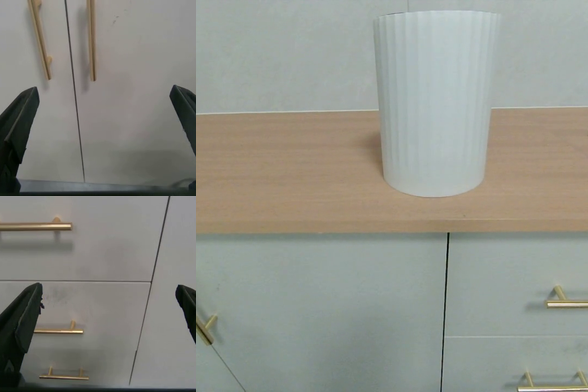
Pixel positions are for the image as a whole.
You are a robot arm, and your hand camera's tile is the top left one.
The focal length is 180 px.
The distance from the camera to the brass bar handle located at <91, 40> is 264 millimeters.
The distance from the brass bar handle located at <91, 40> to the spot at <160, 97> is 189 millimeters.
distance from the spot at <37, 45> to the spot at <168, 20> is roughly 207 millimeters
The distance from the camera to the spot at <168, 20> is 262 millimeters.
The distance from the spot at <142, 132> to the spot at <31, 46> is 318 millimeters.
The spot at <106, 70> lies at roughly 321 millimeters from the camera.
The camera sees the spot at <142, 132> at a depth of 443 millimeters.
